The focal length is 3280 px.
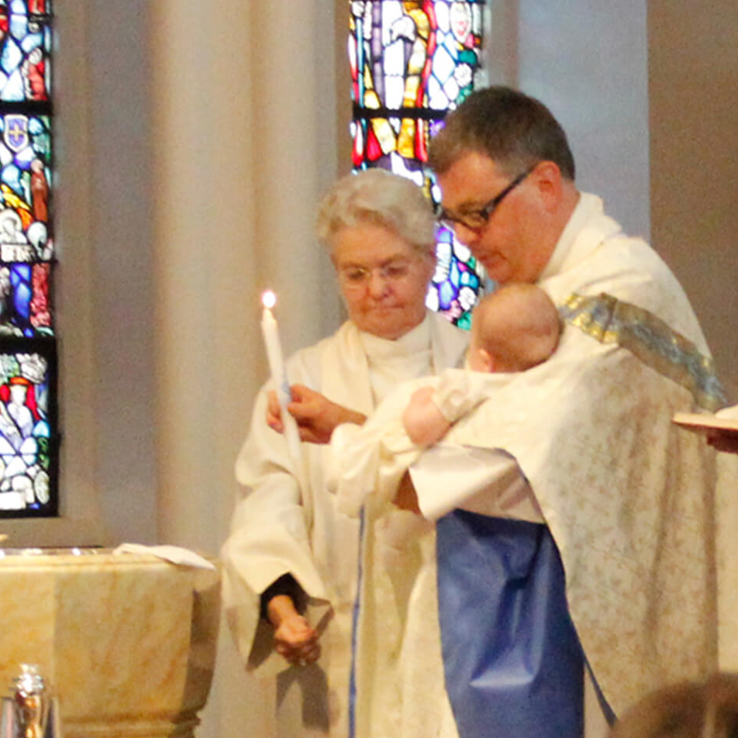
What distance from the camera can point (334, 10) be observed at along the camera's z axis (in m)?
12.0

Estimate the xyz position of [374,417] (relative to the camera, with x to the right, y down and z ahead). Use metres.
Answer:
(0.01, 0.09, 6.30)

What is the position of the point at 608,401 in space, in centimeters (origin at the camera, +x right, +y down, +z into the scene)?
(45, 6, 620)

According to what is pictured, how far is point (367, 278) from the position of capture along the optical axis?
24.6 ft

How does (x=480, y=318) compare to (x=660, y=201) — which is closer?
(x=480, y=318)

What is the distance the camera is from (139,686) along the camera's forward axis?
6.87 metres

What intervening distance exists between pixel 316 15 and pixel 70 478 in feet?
8.73

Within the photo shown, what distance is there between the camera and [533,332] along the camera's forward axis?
6.18 m

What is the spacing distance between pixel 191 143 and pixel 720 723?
7910mm

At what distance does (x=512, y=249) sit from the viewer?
6731mm

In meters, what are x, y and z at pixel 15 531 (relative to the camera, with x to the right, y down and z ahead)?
(-1.33, 0.61, 12.35)

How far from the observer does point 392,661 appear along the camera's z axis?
6737 mm

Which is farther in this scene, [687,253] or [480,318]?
[687,253]

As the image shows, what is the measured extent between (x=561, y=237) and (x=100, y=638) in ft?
4.12

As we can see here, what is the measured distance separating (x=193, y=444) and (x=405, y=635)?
3.72 meters

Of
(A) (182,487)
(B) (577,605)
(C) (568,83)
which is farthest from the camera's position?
(C) (568,83)

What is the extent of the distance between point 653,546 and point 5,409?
22.5 feet

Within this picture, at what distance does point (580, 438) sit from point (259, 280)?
443cm

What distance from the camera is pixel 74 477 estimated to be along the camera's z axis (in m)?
12.7

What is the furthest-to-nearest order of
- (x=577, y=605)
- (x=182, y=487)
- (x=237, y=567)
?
(x=182, y=487), (x=237, y=567), (x=577, y=605)

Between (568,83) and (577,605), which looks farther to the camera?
(568,83)

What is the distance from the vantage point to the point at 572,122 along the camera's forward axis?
12.4 m

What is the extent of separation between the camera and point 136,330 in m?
12.6
